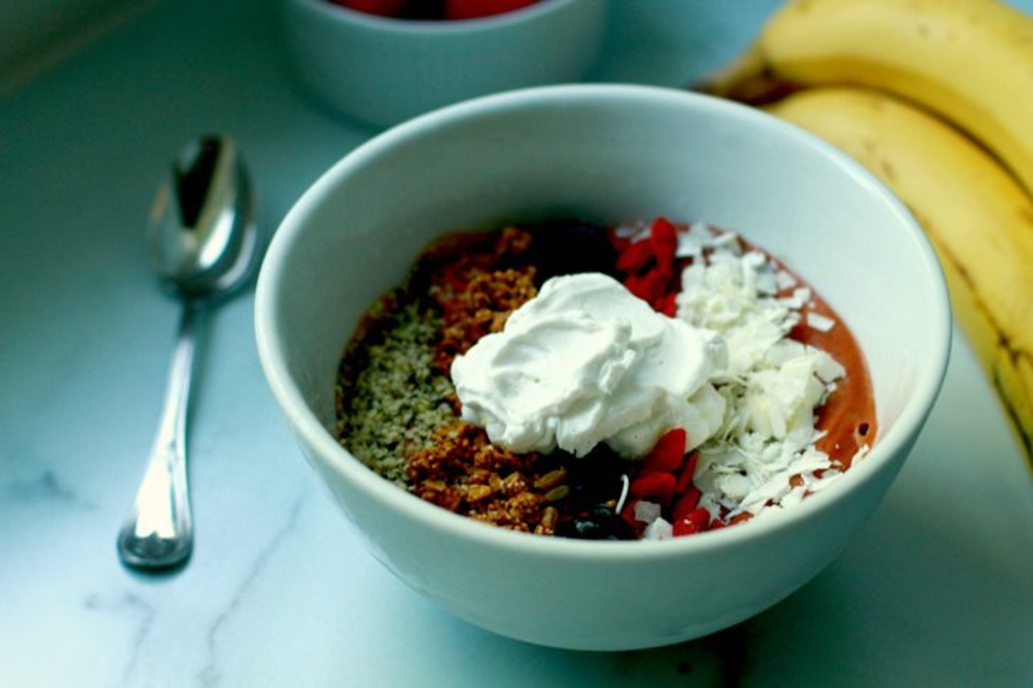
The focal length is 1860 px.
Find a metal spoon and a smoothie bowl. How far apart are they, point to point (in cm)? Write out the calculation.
Metal spoon: at (198, 276), depth ≈ 47.5 cm
Smoothie bowl: at (602, 357), depth ≈ 39.5 cm
Gap in the image plane ≈ 10.2 cm
Depth gap = 47.5 − 39.5 = 8.0 cm
Total distance = √(gap in the image plane² + depth gap²) = √(10.2² + 8.0²) = 13.0 cm
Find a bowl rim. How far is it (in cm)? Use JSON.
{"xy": [544, 542], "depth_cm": 33.9}
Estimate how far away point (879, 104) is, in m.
0.494
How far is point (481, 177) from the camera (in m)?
0.447
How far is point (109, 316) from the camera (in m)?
0.473
